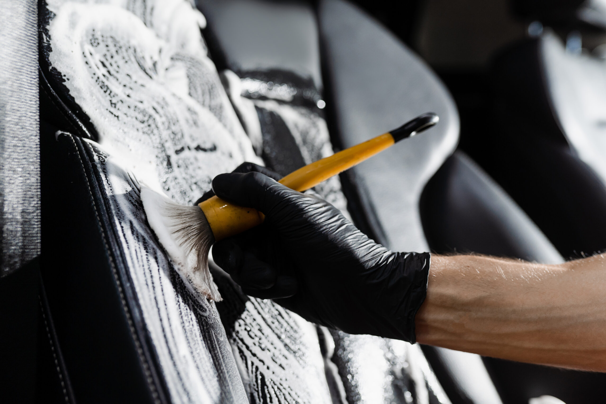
Q: Give the depth of the white brush bristles at [182, 238] relative to the camera. Answer in inches.
A: roughly 15.2 inches
Q: Give the depth of the glove cuff at [405, 292] relative to the camera. Answer in inches.
A: roughly 17.0 inches
Q: Give the depth of the point at [453, 221] relative to the camera. Answer in inches.
A: roughly 24.1 inches
